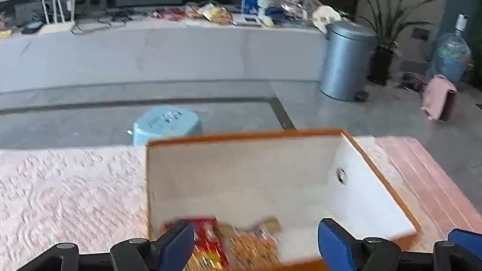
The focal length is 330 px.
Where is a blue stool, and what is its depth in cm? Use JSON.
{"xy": [166, 123], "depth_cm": 112.6}
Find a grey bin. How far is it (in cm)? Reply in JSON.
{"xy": [345, 59], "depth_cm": 161.6}
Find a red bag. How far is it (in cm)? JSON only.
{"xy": [205, 241], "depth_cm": 39.9}
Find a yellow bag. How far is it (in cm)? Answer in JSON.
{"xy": [255, 245], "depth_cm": 41.2}
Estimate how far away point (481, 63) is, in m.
2.179
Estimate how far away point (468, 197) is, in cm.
118.8
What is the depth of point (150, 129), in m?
1.093
